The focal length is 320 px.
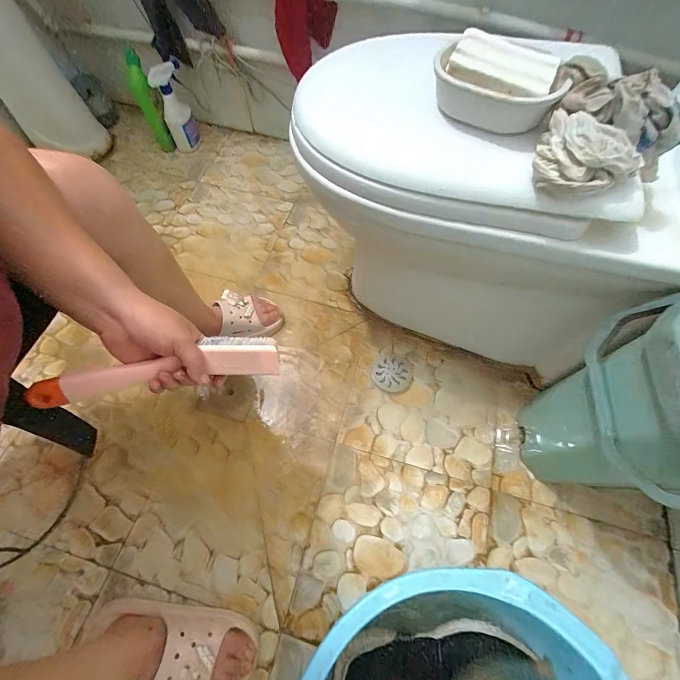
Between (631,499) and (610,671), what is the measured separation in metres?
0.336

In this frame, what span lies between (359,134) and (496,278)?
2.450ft

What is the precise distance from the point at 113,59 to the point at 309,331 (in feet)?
2.794

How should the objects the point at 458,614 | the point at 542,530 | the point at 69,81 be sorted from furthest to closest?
1. the point at 69,81
2. the point at 542,530
3. the point at 458,614

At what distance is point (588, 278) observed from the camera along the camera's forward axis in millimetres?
405

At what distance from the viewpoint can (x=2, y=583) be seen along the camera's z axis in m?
0.507

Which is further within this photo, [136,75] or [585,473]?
[136,75]

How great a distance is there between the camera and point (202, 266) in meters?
0.800

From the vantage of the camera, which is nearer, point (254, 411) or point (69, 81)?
point (254, 411)

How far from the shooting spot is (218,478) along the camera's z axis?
60.0 centimetres

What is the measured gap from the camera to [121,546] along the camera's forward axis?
1.776 feet

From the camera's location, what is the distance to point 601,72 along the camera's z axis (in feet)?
0.993

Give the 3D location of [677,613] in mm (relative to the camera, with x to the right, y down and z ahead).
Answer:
(529, 429, 504)

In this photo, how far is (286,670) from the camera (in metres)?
0.478

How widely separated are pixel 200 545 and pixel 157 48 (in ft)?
3.645

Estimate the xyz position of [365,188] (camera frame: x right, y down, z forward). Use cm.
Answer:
(3.1, -18.1, 38.5)

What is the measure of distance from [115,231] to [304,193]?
593mm

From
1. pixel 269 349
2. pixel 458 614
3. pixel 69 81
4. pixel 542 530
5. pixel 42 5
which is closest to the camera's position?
pixel 269 349

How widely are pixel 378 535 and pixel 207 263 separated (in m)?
0.707

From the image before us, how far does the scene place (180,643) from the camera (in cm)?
43.6

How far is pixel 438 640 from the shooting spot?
440mm

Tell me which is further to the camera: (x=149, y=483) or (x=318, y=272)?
(x=318, y=272)

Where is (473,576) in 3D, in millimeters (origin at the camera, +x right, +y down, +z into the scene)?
(162, 288, 391)
